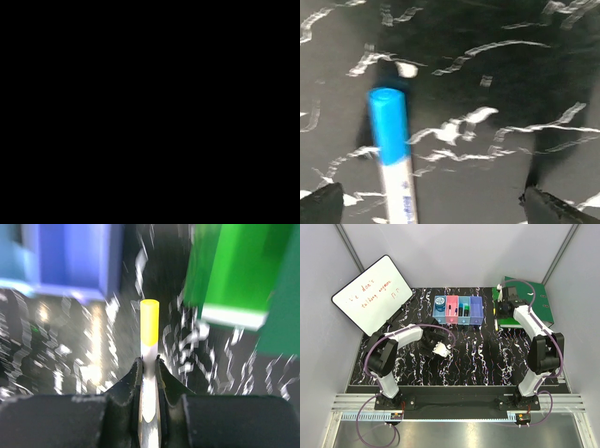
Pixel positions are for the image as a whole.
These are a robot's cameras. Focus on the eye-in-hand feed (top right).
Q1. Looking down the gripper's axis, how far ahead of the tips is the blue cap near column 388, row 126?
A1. 1.1cm.

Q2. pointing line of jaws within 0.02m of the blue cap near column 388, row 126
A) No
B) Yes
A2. A

